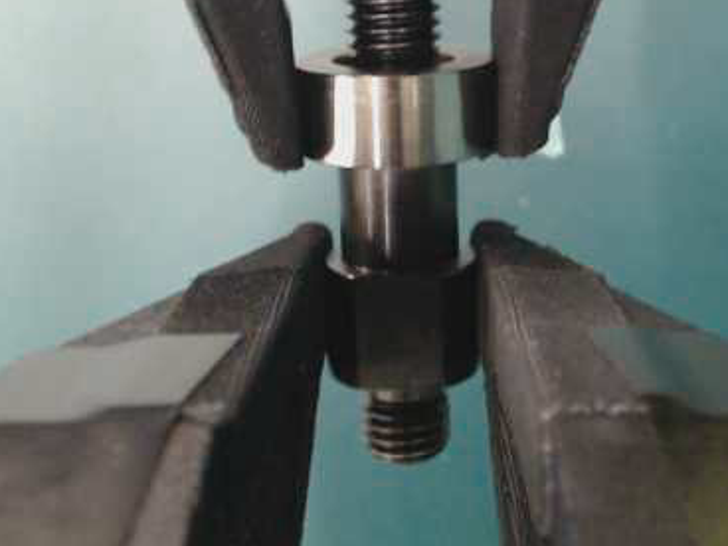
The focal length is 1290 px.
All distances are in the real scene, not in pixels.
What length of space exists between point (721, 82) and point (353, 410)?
0.078 meters

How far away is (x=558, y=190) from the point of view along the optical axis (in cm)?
19.9

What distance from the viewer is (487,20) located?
21.0 centimetres

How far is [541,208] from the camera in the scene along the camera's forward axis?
0.651ft

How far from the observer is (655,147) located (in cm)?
19.9

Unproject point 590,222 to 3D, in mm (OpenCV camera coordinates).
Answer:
(35, -8, 197)

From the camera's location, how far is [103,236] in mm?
207

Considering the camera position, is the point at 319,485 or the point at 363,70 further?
the point at 319,485

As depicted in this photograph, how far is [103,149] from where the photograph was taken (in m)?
0.212

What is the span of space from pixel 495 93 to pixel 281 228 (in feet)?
0.220

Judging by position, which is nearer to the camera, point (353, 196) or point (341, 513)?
point (353, 196)

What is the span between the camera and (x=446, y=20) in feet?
0.691

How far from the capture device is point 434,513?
187mm

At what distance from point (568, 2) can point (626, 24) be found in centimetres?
9.8

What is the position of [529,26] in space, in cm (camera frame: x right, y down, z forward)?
(1.5, -2.2, 11.4)

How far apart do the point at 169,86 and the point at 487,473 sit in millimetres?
83
